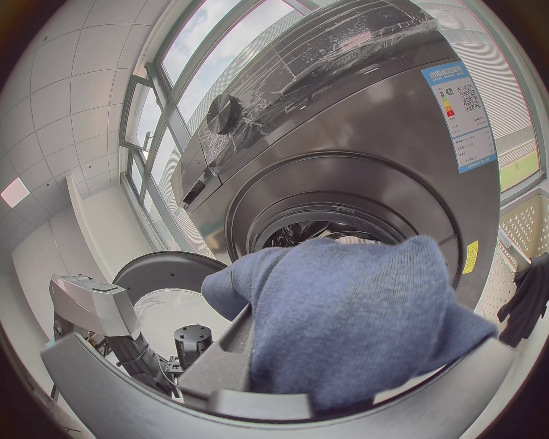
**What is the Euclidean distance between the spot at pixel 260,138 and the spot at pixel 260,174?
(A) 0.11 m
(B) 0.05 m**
(B) 0.05 m

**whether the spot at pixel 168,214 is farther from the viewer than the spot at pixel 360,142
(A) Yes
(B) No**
(A) Yes

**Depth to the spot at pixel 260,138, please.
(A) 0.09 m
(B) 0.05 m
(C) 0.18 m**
(C) 0.18 m

